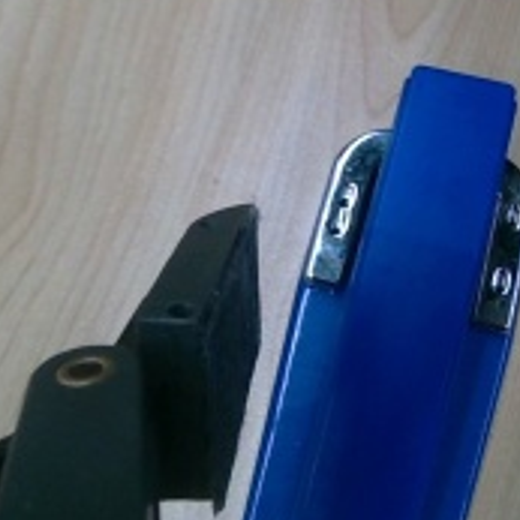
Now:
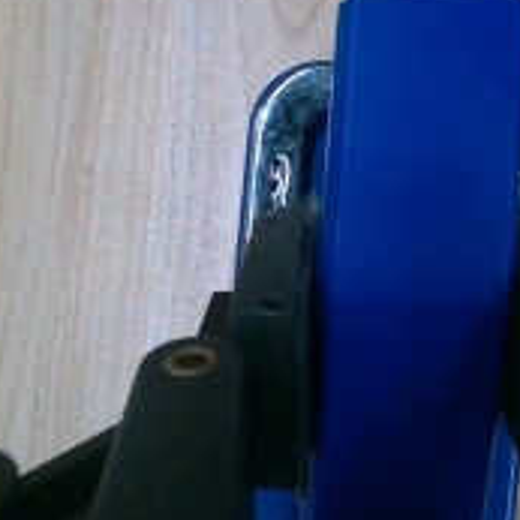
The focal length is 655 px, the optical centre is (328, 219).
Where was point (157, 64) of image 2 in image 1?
[276, 119]
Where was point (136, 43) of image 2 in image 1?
[265, 104]
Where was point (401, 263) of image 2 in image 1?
[418, 225]
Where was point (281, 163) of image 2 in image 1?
[351, 188]
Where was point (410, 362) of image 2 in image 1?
[414, 287]
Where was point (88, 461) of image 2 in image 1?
on the gripper
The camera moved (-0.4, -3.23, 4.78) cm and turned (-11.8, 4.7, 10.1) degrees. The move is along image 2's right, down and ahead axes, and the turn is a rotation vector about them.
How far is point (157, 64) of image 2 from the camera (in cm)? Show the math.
Same point in image 1: (276, 119)
Lens distortion: small
Without the rotation = (276, 119) rotated by (11.8, -4.7, -10.1) degrees = (187, -10)
Parallax in y = -10 - 64 = -74 px
Pixels from centre = -10 - 219 = -229 px
Depth = (focal length × move down - pixels from centre × move ahead) / parallax = (655 × (-3.23) - (-229) × 4.78) / (-74) = (-2115.65 - (-1094.62)) / (-74) = -1021.03 / (-74) = 13.8 cm
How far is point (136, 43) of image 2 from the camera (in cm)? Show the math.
Same point in image 1: (265, 104)
Lens distortion: small
Without the rotation = (265, 104) rotated by (11.8, -4.7, -10.1) degrees = (172, -25)
Parallax in y = -25 - 43 = -68 px
Pixels from centre = -25 - 219 = -244 px
Depth = (focal length × move down - pixels from centre × move ahead) / parallax = (655 × (-3.23) - (-244) × 4.78) / (-68) = (-2115.65 - (-1166.32)) / (-68) = -949.33 / (-68) = 14.0 cm
